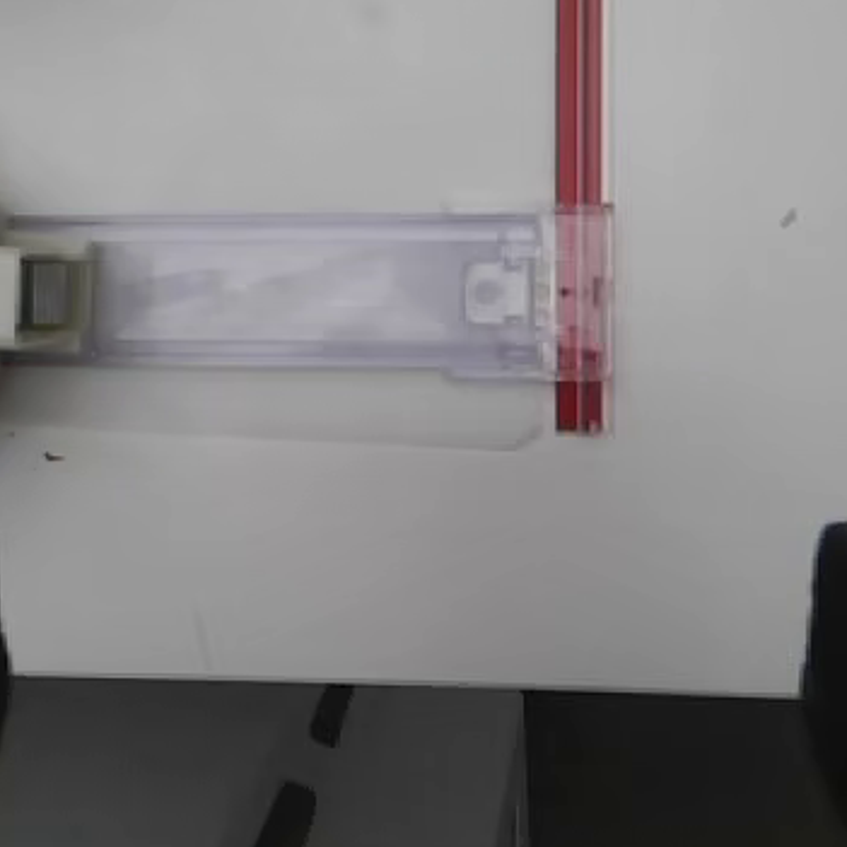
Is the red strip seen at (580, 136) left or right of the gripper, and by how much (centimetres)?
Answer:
Something like 3.9 centimetres to the right.
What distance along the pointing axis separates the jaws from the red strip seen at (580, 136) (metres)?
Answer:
0.150 metres.
